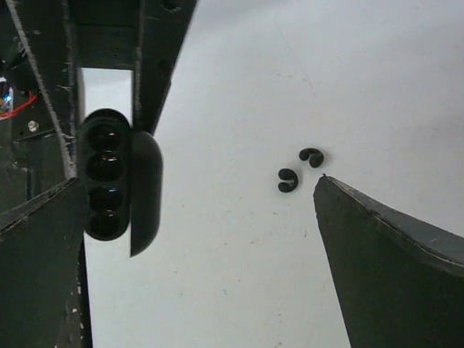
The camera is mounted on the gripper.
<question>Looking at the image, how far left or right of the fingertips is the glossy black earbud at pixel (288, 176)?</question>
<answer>9.5 centimeters right.</answer>
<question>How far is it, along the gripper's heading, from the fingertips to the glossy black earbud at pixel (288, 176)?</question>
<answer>~16.0 centimeters.</answer>
